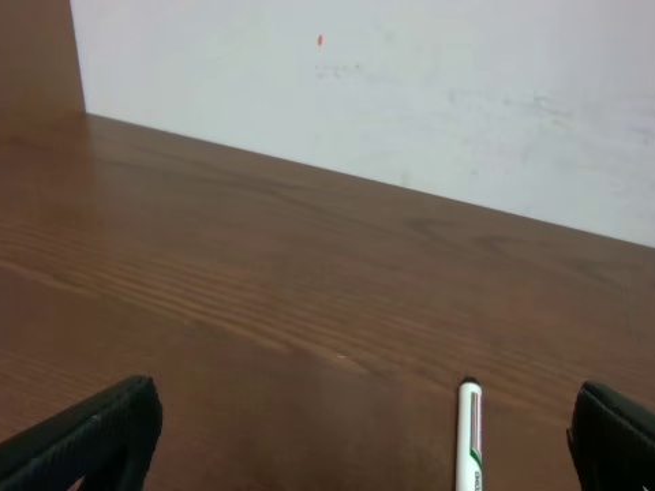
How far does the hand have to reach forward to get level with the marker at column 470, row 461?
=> Something like 106mm.
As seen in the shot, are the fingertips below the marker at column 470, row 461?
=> No.
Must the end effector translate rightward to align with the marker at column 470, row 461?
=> yes
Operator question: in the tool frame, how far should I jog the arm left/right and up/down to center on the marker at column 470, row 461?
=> Go 64mm right and 156mm down.
